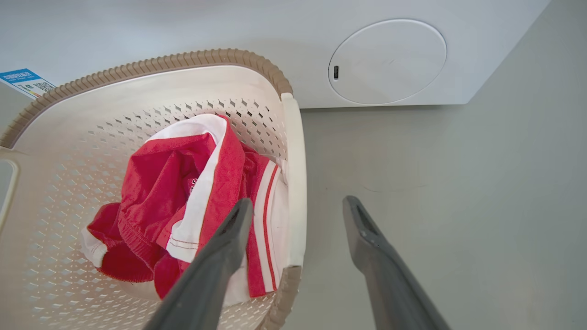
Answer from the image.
The spot at pixel (x=200, y=239) or the spot at pixel (x=484, y=240): which one is nearer the camera? Tell me briefly.
The spot at pixel (x=200, y=239), it seems.

camera to the spot at pixel (x=80, y=203) distance pls
Answer in mm. Tell me briefly.
Close to 252 mm.

The spot at pixel (x=218, y=156) is how far from the camera in mm? Tell me briefly.
210 mm, roughly.

Please report the distance between the lens and the spot at pixel (x=247, y=82). Answer in mm. Tell me briefly.
189 mm.

